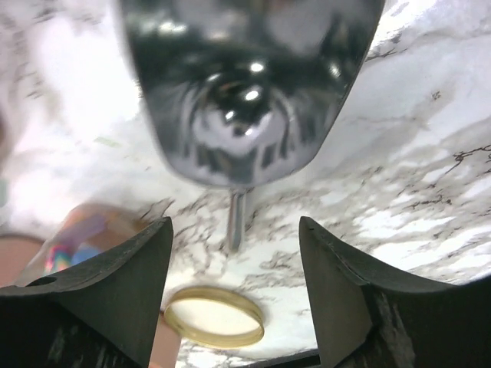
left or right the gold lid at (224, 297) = left
